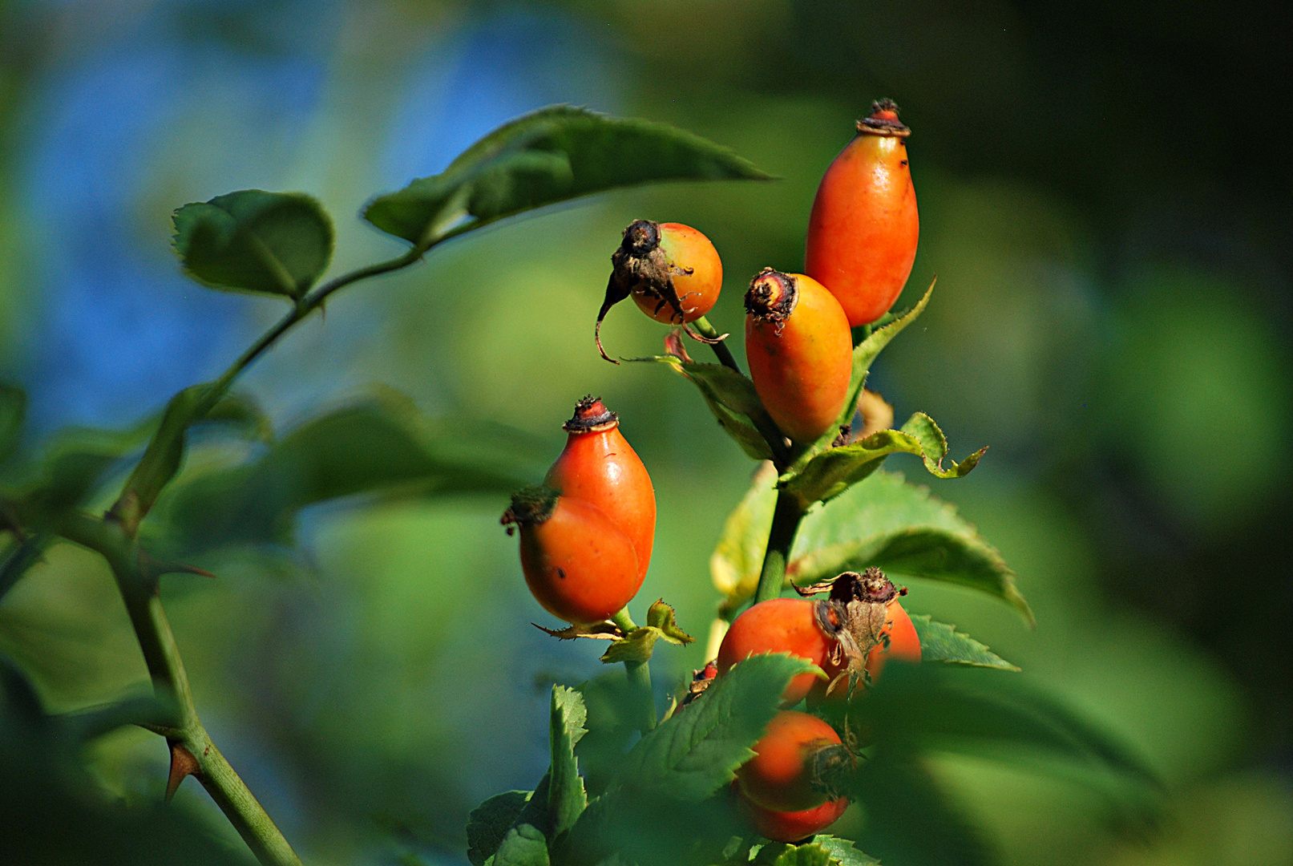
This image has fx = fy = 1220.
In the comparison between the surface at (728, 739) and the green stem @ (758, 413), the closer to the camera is the surface at (728, 739).
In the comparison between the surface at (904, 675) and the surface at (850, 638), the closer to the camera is the surface at (904, 675).
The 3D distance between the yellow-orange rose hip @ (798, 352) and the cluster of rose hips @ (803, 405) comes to 0.6 cm.
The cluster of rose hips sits 11.4 cm from the camera.
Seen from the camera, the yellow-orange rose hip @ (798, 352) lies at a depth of 11.1 cm.
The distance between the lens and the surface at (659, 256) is 11.2 cm.
